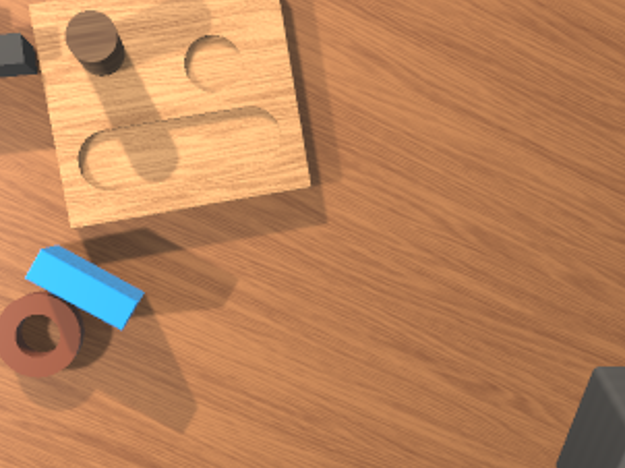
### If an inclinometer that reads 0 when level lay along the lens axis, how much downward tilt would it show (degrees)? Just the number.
80

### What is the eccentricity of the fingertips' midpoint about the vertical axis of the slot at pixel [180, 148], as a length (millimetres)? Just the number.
83

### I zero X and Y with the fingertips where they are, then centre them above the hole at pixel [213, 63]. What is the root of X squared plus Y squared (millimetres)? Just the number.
142

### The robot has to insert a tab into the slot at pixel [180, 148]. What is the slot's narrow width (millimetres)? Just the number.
44

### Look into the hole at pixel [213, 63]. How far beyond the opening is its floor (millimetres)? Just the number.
5

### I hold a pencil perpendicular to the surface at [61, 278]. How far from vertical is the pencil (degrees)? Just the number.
0

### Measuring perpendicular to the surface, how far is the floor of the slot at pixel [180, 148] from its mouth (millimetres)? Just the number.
5

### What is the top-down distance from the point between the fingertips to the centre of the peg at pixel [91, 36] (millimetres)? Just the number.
168

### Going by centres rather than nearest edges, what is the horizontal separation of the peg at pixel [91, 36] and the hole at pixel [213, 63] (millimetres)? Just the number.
81

